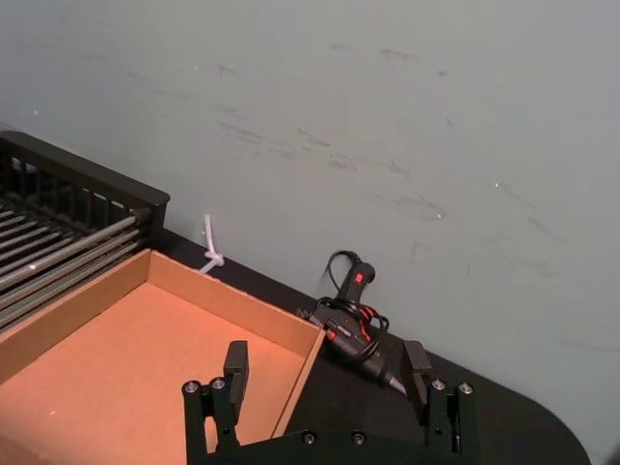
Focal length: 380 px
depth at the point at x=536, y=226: 376mm
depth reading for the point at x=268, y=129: 423mm
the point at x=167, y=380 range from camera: 307mm
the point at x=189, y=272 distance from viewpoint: 383mm
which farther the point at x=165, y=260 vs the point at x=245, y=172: the point at x=245, y=172
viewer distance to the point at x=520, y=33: 326mm
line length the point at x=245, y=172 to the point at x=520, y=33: 304mm
